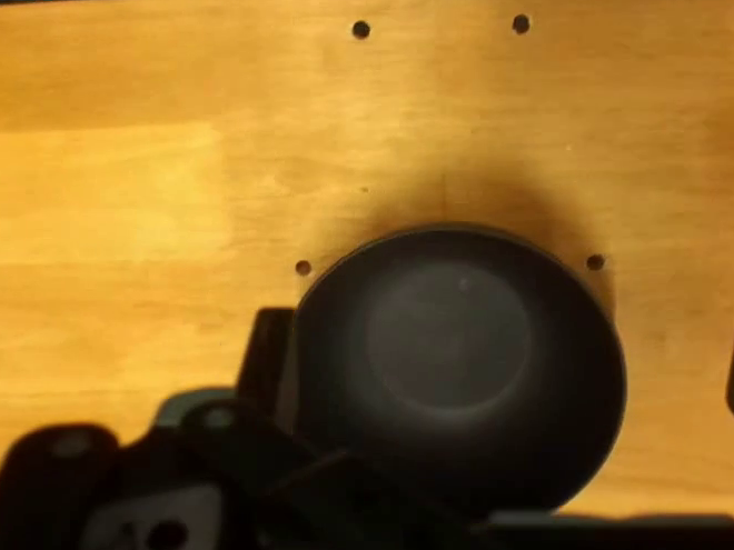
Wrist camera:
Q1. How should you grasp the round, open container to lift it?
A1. Pinch it by the rim

Q2. Camera distance of point (195,300)? Report lengths in metres. A rough figure will do.
A2. 0.48 metres.

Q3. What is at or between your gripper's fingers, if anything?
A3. The side of a dark bowl

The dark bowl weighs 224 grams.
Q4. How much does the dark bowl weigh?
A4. 224 grams

Q5. Need the closer of point (390,517) and point (7,87) to the camera.
A5. Point (390,517).

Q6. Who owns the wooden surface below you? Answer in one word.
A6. Unknown

